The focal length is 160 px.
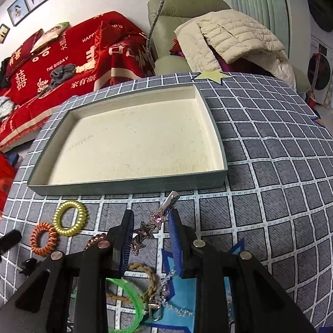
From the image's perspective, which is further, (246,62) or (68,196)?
(246,62)

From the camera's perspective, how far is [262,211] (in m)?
0.154

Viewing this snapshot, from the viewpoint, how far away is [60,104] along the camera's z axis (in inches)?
35.81

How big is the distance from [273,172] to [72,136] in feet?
1.205

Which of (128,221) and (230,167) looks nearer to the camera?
(128,221)

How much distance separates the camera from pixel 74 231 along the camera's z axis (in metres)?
0.161

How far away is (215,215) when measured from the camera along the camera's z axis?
6.34 inches

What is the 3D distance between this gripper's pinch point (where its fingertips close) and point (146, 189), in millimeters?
56

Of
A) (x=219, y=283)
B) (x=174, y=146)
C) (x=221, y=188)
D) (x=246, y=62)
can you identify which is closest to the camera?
(x=219, y=283)

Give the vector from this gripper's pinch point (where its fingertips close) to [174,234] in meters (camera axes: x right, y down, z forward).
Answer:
(0.018, -0.005, -0.042)

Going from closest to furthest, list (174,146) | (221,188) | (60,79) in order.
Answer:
1. (221,188)
2. (174,146)
3. (60,79)

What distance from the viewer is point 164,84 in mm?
368

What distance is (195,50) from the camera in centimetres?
55.5

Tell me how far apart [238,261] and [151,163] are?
0.558 ft

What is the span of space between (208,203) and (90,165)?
18.3 cm

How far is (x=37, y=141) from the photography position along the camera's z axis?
1.013ft

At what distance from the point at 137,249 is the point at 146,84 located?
0.389m

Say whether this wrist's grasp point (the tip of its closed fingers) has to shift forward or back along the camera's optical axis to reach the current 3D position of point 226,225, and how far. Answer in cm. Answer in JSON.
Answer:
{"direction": "forward", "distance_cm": 2.5}

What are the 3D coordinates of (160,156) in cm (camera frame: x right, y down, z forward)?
(-0.9, -1.4, 21.8)

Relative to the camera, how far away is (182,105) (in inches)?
11.44

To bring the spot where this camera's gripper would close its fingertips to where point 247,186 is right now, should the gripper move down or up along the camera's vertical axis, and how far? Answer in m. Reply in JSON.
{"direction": "up", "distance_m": 0.020}

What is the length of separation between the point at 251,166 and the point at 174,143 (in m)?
0.114

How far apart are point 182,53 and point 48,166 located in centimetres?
84.1

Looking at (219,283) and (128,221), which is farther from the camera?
(128,221)

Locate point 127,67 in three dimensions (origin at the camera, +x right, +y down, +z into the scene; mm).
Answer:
(-209, -581, 764)

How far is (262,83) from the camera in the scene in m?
0.341

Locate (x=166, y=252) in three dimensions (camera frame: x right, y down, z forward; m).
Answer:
(0.001, 0.087, 0.144)
